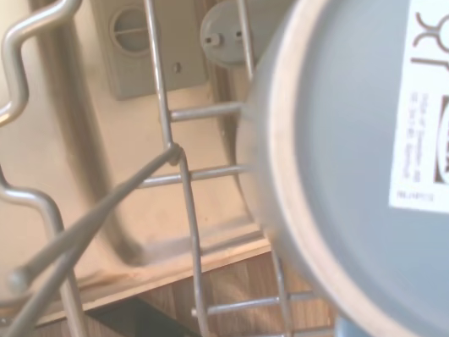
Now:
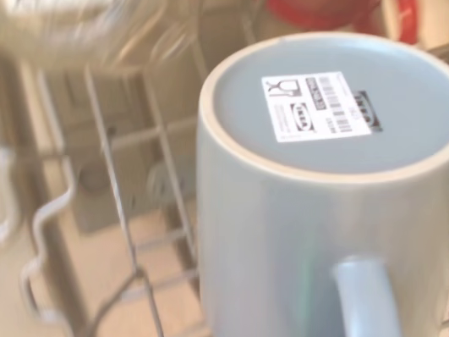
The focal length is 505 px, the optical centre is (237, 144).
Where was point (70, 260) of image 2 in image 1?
[97, 126]
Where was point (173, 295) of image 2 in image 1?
[212, 186]
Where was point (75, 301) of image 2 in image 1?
[99, 174]
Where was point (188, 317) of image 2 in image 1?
[226, 212]
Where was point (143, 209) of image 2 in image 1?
[189, 79]
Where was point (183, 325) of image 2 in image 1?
[219, 220]
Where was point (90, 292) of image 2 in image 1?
[117, 166]
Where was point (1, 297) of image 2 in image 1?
[11, 156]
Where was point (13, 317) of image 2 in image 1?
[24, 180]
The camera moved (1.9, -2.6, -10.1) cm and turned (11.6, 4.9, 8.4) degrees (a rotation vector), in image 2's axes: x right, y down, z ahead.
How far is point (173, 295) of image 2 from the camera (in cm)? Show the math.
Same point in image 1: (212, 186)
Lens distortion: small
Corrected for the turn = (212, 186) rotated by (-11.6, -4.9, -8.4) degrees = (181, 299)
Parallax in x = 181 - 173 = 8 px, too small to triangulate
Estimated depth ≈ 53.6 cm
